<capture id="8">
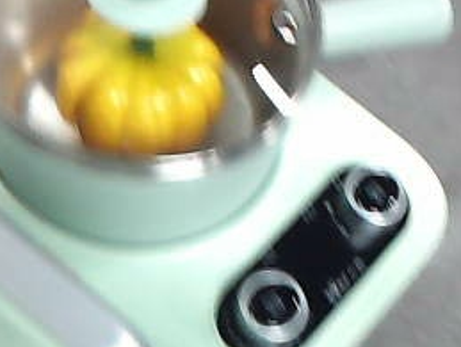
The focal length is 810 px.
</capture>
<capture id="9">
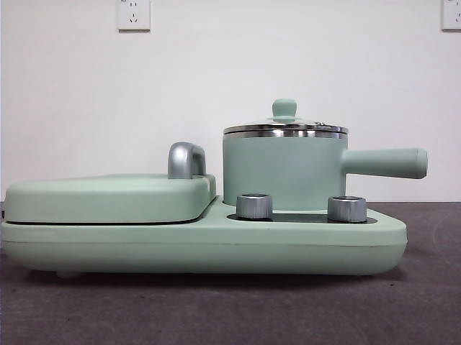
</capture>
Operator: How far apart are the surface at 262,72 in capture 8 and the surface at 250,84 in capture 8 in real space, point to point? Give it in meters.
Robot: 0.013 m.
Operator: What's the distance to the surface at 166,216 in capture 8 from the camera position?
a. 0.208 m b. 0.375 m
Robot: b.
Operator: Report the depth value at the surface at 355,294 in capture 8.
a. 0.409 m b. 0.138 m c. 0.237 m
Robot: a.
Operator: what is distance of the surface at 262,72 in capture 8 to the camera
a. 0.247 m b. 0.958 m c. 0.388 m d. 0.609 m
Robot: c.
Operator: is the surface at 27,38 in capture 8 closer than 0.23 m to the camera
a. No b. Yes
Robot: a.
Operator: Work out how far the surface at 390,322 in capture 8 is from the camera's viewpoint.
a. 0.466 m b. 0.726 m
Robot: a.
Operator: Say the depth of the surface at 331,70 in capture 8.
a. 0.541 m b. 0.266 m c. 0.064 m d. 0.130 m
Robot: a.
